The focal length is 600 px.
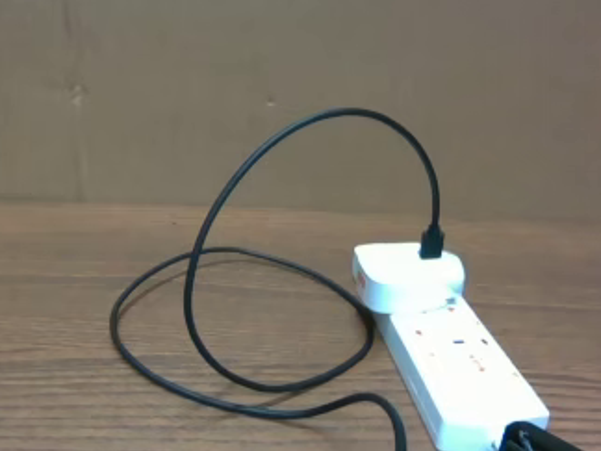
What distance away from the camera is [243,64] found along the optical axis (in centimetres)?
57.1

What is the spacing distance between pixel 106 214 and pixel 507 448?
0.55 m

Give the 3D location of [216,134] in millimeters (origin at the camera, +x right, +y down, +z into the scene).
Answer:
(-86, -91, 598)

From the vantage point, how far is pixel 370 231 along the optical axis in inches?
23.56

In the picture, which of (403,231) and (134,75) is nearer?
(134,75)

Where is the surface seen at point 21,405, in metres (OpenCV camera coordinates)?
(-0.168, 0.109, 0.340)

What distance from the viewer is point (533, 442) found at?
0.302 ft

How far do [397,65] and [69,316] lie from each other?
1.215ft

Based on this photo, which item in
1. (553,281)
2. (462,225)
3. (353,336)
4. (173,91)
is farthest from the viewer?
(462,225)

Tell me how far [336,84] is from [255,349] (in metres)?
0.28

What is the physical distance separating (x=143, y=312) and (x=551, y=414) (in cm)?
27.5

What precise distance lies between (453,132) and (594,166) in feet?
0.47

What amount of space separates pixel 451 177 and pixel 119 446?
1.414ft

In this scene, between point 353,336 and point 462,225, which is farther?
point 462,225

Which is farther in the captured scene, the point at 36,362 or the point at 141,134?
the point at 141,134

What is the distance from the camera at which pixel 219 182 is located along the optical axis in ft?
2.03

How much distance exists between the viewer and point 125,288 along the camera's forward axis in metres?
0.47

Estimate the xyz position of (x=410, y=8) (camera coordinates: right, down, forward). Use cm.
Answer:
(9.5, -19.4, 56.0)

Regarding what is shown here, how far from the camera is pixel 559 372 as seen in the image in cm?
42.4

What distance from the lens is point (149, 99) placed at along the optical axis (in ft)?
1.90

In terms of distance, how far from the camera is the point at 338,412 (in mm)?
365

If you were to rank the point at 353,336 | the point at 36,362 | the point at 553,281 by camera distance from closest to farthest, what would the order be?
the point at 36,362, the point at 353,336, the point at 553,281

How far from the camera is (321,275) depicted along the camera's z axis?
1.664 feet
